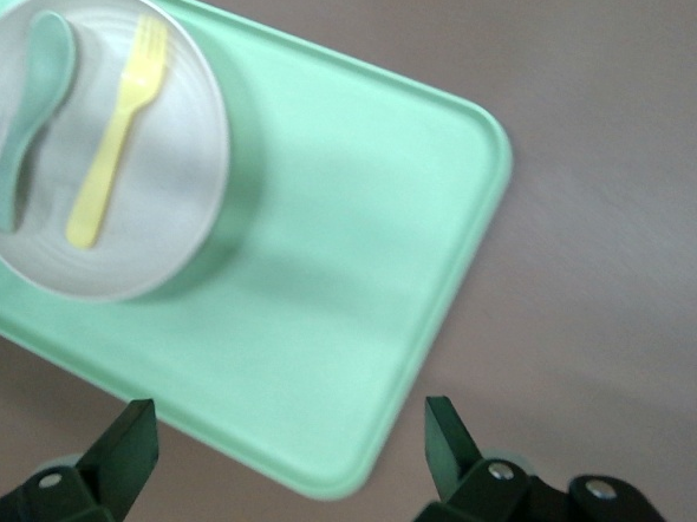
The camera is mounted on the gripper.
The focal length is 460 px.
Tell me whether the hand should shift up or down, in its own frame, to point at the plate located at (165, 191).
up
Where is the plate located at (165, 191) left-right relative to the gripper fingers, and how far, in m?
0.089 metres to the left
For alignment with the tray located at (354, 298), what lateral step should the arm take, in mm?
33 millimetres to the right
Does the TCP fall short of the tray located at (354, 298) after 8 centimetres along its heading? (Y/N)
Y
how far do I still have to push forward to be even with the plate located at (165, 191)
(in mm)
143 millimetres
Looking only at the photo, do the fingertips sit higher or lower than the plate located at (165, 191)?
lower
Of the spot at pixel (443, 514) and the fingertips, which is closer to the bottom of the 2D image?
the spot at pixel (443, 514)
